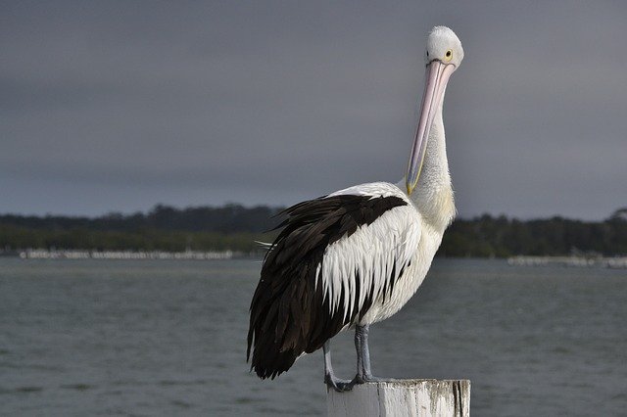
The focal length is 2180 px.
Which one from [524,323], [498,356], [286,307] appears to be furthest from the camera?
[524,323]

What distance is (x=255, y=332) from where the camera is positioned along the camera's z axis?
9.32m

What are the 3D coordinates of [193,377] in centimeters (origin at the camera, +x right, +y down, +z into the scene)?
(-199, 280, 3619)

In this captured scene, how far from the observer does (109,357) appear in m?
42.6

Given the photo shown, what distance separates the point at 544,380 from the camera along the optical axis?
3744 cm

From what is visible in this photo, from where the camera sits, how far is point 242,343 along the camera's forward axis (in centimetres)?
4975

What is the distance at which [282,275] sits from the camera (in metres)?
9.26

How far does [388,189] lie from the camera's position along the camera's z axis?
9617mm

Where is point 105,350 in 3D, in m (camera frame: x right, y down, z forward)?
(-4.34, 2.97, 45.53)

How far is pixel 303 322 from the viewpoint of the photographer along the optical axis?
30.3ft

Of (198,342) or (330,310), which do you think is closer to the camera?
(330,310)

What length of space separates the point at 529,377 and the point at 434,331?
2426cm

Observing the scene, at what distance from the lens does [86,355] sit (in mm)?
43937

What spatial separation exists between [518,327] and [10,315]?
1630 centimetres

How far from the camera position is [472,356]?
4647cm

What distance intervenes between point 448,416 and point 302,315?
50.8 inches

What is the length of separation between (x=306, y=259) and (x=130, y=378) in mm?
26835

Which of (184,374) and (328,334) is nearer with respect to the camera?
(328,334)

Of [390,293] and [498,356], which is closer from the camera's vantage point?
[390,293]

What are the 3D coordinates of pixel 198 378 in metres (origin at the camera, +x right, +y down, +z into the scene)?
(-1.89, 2.79, 35.91)

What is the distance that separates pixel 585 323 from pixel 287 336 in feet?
212

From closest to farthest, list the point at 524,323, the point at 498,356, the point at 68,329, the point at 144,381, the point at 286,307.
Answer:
the point at 286,307 < the point at 144,381 < the point at 498,356 < the point at 68,329 < the point at 524,323

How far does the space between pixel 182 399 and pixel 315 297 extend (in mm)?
21972
